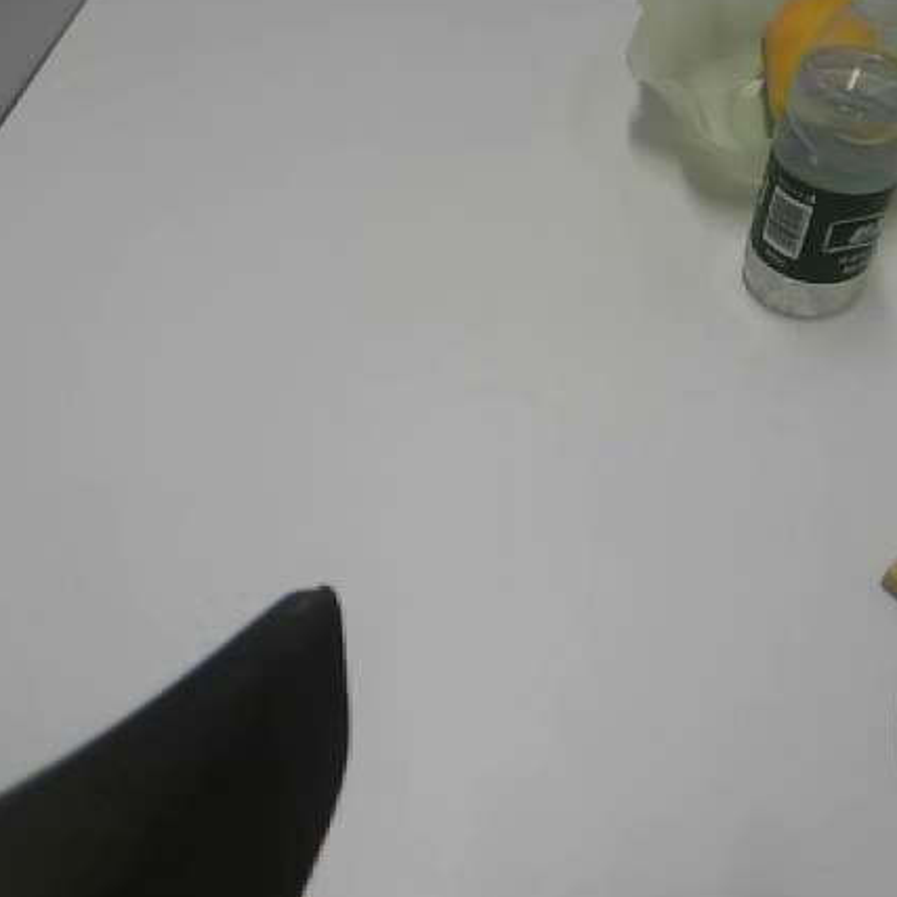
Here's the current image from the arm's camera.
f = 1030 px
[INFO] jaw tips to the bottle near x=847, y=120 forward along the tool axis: 33cm
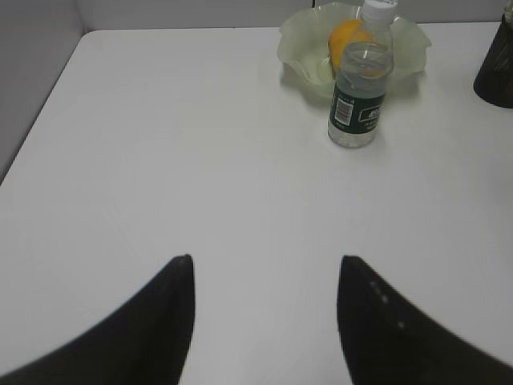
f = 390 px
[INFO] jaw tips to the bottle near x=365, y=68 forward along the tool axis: 32cm
